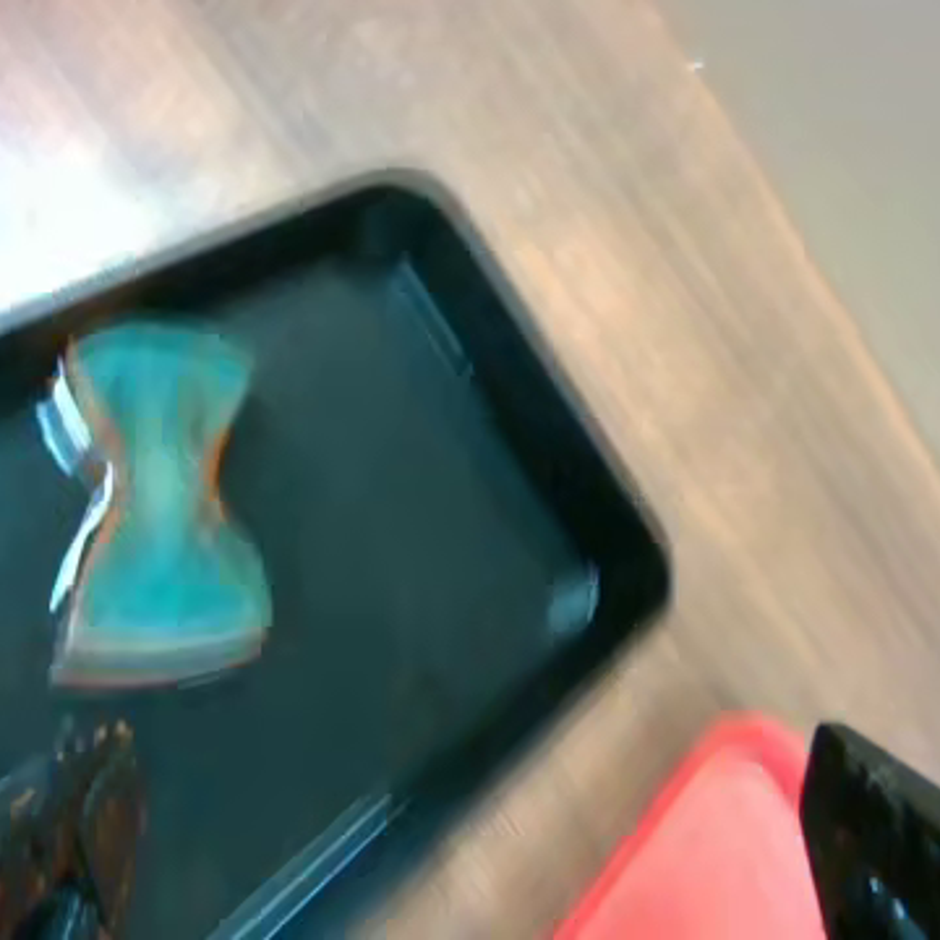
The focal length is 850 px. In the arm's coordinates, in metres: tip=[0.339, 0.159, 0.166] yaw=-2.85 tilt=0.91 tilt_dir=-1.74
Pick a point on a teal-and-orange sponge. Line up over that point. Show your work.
Teal-and-orange sponge: pixel (165, 513)
Going straight down, the gripper lands at: (155, 764)
Offset right in the picture: about -0.011 m
Offset up in the picture: about 0.066 m
Picture right, in the arm's axes = (cos(yaw), sin(yaw)) = (cos(-2.85), sin(-2.85)) = (-0.958, -0.287)
Picture up, in the arm's axes = (-sin(yaw), cos(yaw)) = (0.287, -0.958)
Move = offset right * picture right + offset up * picture up = -0.011 * (-0.958, -0.287) + 0.066 * (0.287, -0.958) = (0.029, -0.060) m
New position = tip + move = (0.339, 0.159) + (0.029, -0.060) = (0.368, 0.099) m
Distance to move = sqrt(0.029^2 + (-0.060)^2) = 0.067 m
Already lined up (within 0.02 m)? 0.067 >= 0.02, so no
